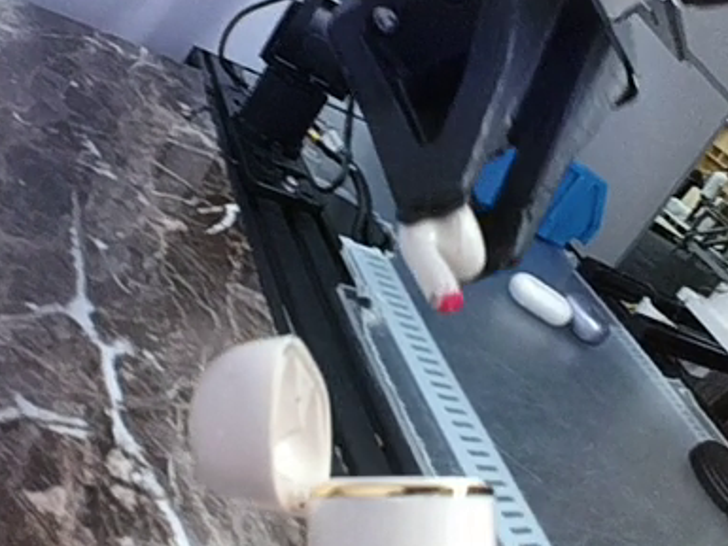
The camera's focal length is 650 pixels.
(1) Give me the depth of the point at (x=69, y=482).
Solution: 207 millimetres
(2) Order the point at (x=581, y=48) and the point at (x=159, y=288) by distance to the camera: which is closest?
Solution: the point at (x=581, y=48)
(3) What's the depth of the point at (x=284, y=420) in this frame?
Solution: 71 millimetres
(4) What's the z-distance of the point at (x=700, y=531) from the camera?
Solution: 420 millimetres
